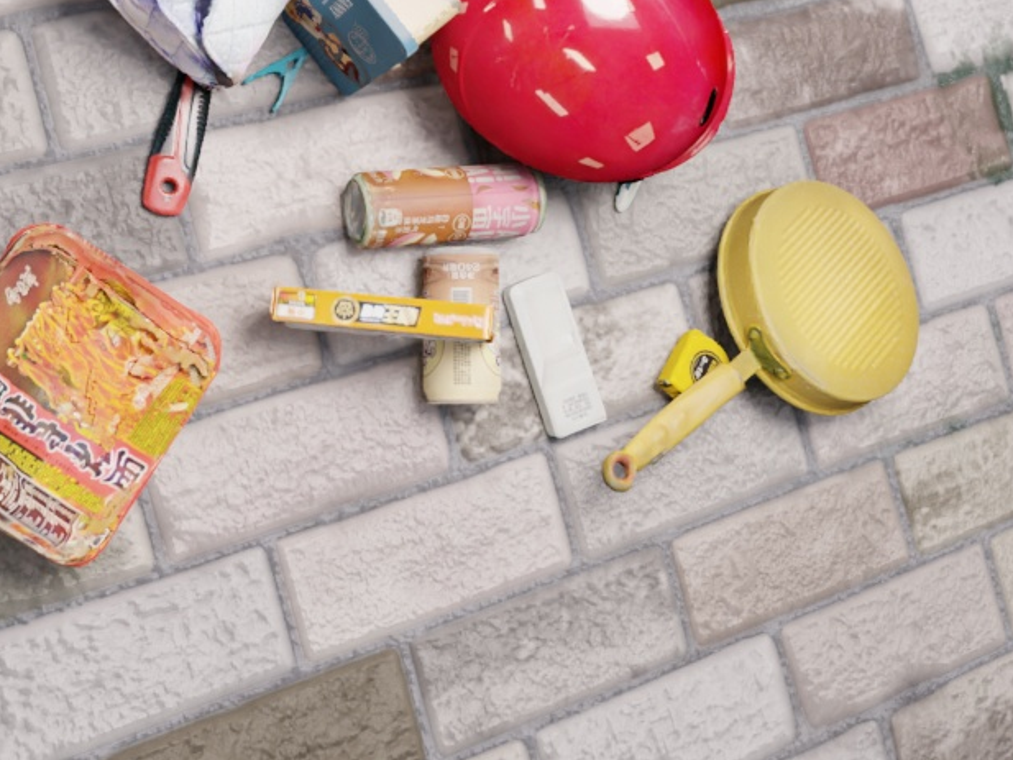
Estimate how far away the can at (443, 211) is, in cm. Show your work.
Endpoints: (341, 212), (546, 199)
True size ≈ 15.5 cm
Apparent size = √((546 − 341)² + (212 − 199)²) = 205 px
Focal length ≈ 1510 px
Depth = focal length × true size ÷ apparent size = 1510 × 15.5 ÷ 205 = 114.2 cm
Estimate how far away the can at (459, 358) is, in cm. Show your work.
Endpoints: (459, 250), (461, 405)
True size ≈ 11.6 cm
Apparent size = √((461 − 459)² + (405 − 250)²) = 155 px
Depth = focal length × true size ÷ apparent size = 1510 × 11.6 ÷ 155 = 113.0 cm
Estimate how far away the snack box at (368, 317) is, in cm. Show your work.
Endpoints: (270, 305), (495, 325)
True size ≈ 16.0 cm
Apparent size = √((495 − 270)² + (325 − 305)²) = 226 px
Depth = focal length × true size ÷ apparent size = 1510 × 16.0 ÷ 226 = 106.9 cm
